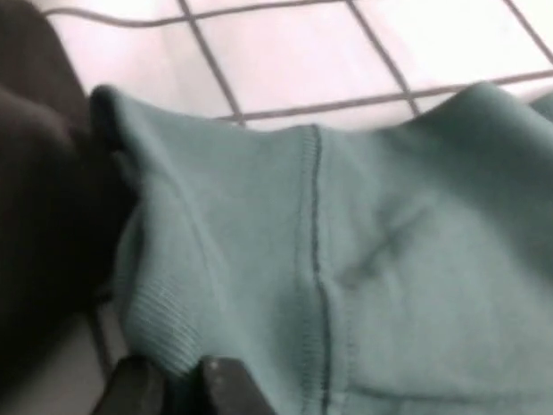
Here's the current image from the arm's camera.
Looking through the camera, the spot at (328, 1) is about 0.22 meters away.
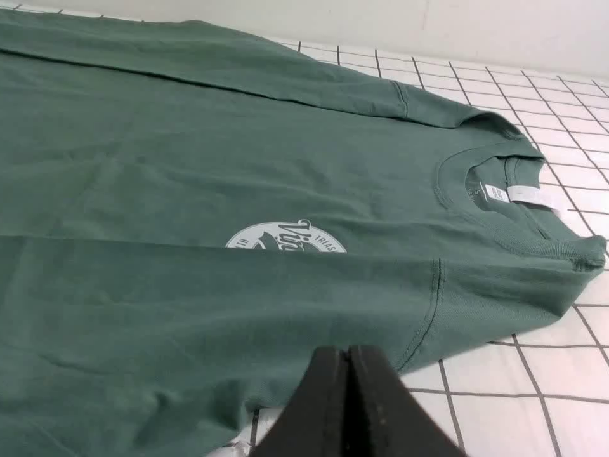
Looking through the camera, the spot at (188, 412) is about 0.26 meters away.
